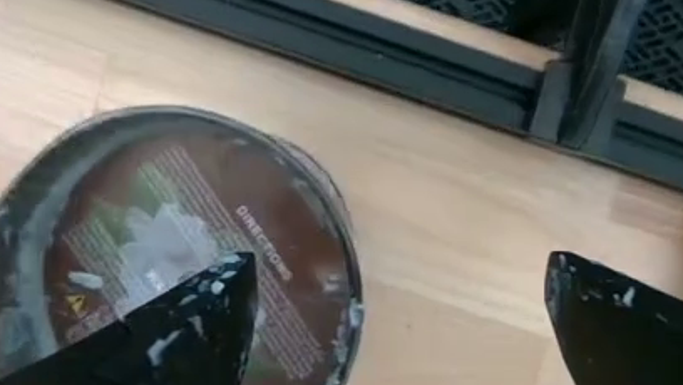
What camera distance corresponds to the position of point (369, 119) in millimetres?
187

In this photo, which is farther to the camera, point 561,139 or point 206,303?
point 561,139

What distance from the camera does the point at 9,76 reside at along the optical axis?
188 mm

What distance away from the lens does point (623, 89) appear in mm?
160

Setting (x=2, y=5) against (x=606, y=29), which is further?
(x=2, y=5)

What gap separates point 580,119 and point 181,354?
0.436 ft

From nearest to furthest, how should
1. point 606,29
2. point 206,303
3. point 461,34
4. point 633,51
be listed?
point 206,303 < point 606,29 < point 461,34 < point 633,51

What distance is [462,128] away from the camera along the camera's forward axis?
186 millimetres

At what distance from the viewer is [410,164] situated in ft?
0.61

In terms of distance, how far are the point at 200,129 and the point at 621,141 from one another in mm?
137

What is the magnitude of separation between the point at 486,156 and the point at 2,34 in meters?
0.17

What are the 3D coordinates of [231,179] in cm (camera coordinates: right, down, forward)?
(-3.7, -0.4, 18.5)

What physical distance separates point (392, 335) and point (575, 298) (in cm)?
10.4

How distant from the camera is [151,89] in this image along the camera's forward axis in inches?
7.39

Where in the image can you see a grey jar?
(169, 278)

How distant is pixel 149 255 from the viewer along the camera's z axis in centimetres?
18.7

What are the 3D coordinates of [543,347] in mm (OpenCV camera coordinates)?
(71, 54, 189)

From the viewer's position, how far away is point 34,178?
18.2 cm
